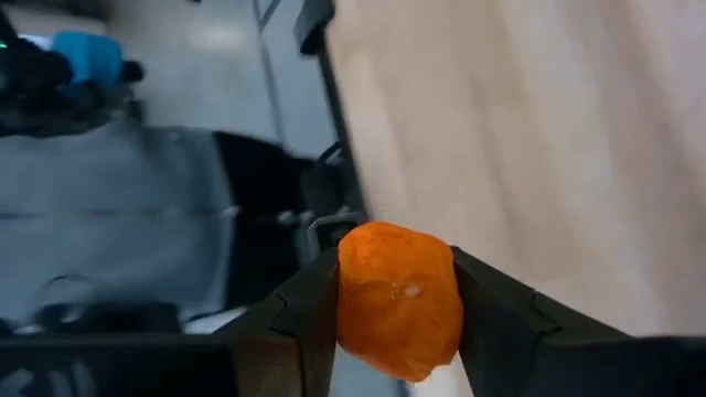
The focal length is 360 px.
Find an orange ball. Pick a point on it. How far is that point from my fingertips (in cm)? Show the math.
Where the fingertips would meet: at (389, 261), depth ≈ 10.9 cm
Orange ball: at (400, 307), depth ≈ 8.6 cm
Forward = object depth - fingertip depth = 8.6 - 10.9 = -2.3 cm
Right of the fingertips ≈ 0.1 cm
Down from the fingertips ≈ 0.7 cm
Distance = √(forward² + right² + down²) = √((-2.3)² + 0.1² + 0.7²) = 2.4 cm
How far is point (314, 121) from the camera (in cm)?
182.8
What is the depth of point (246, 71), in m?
2.447
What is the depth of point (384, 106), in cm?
24.2
